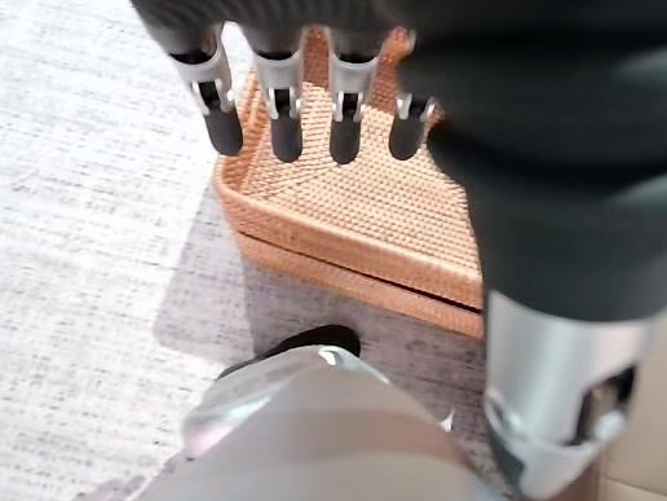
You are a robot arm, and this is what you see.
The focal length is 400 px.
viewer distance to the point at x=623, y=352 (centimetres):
7.4
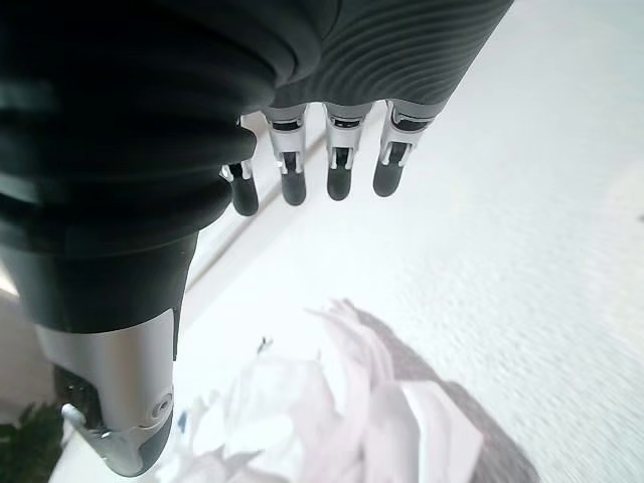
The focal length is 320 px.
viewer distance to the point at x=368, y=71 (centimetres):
8.4
